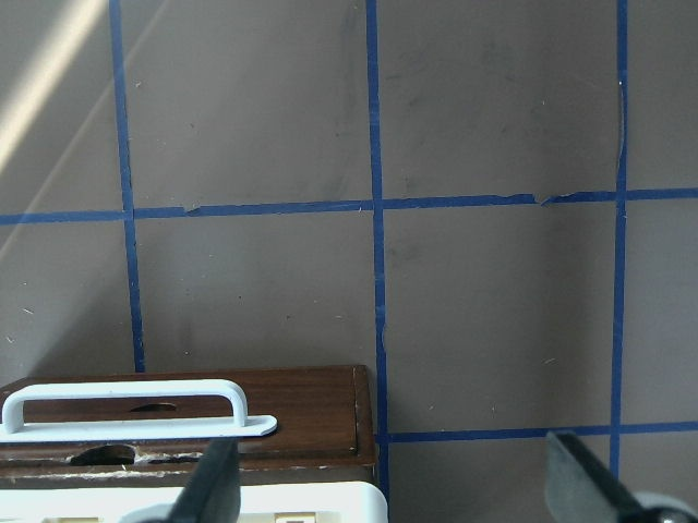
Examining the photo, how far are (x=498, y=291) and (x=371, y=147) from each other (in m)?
0.185

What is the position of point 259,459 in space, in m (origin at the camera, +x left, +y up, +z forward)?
(0.056, -0.120, 0.311)

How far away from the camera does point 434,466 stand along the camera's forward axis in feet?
1.678

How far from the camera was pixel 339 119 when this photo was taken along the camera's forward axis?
1.554ft

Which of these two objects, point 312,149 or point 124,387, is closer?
point 124,387

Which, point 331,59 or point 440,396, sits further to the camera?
point 440,396

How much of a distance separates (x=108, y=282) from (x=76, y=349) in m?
0.076

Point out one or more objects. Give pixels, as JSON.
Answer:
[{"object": "handle", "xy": [131, 398]}]

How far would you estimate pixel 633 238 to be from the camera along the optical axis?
0.484 metres

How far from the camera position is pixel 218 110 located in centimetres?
47.4

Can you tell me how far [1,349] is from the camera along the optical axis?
1.649 ft

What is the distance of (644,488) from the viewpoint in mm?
514

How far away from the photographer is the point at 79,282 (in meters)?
0.494

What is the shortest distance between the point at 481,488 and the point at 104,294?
424 mm

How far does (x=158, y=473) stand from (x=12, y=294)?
310 millimetres

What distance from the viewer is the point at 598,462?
126 millimetres

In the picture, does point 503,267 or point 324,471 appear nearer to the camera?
point 324,471

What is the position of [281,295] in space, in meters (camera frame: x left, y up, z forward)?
(0.067, -0.031, 0.493)
